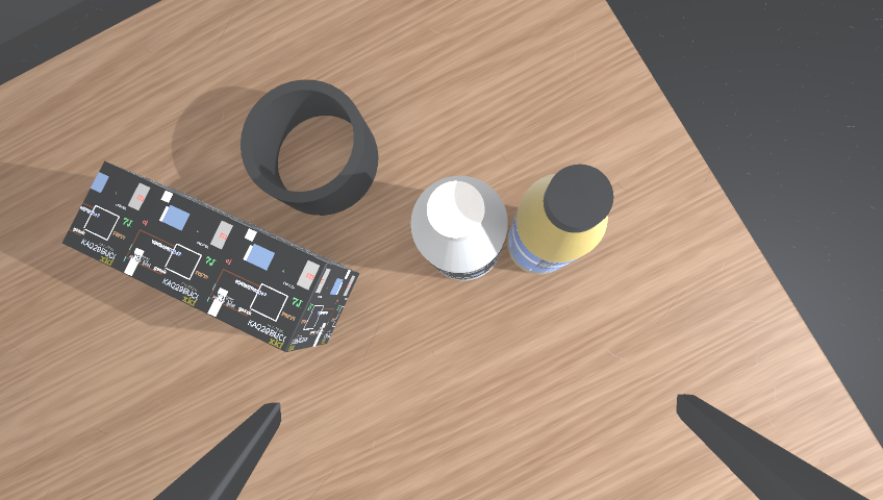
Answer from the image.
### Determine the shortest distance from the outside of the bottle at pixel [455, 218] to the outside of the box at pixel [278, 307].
Roughly 5.6 cm.

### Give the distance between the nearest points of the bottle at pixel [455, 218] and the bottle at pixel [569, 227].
Roughly 0.5 cm.

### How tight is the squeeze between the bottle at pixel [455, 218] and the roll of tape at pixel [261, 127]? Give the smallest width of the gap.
Roughly 6.0 cm.

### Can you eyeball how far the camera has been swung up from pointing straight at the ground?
Roughly 8 deg.

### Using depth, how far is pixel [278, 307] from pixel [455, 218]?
Roughly 13.0 cm.

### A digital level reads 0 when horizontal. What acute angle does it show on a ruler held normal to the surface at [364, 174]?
Roughly 0 deg.

